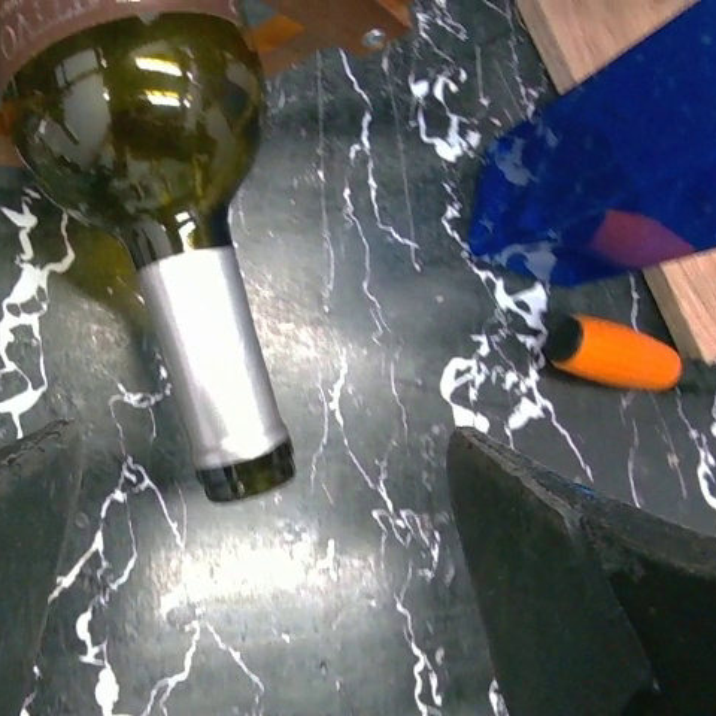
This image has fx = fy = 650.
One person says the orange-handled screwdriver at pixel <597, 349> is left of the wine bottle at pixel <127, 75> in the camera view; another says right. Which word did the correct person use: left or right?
right
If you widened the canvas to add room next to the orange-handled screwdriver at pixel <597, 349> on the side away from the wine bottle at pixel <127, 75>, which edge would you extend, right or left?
right
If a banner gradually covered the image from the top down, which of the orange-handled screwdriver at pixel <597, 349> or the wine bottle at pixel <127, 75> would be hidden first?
the wine bottle
